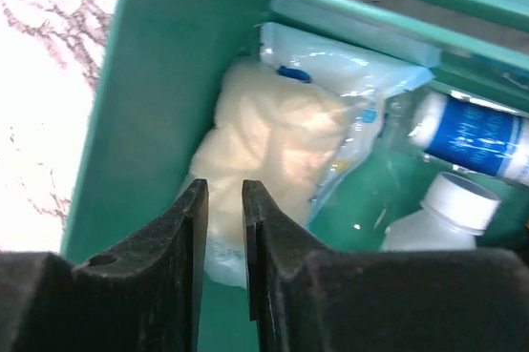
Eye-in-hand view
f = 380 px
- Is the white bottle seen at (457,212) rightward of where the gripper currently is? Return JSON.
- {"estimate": true}
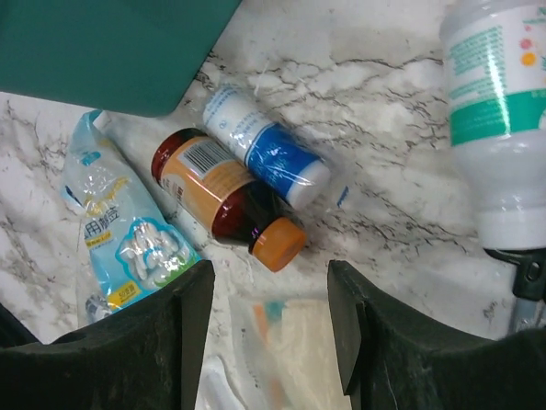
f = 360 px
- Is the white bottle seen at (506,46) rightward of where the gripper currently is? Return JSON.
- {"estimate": true}
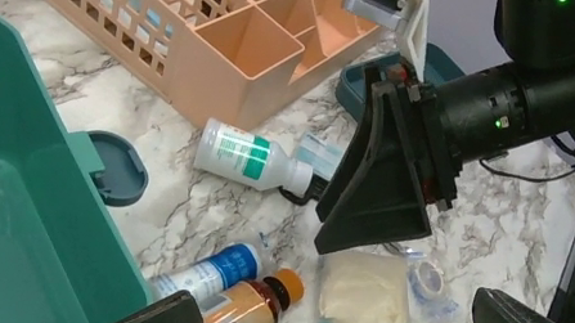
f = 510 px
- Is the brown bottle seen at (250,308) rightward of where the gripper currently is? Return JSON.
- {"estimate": false}
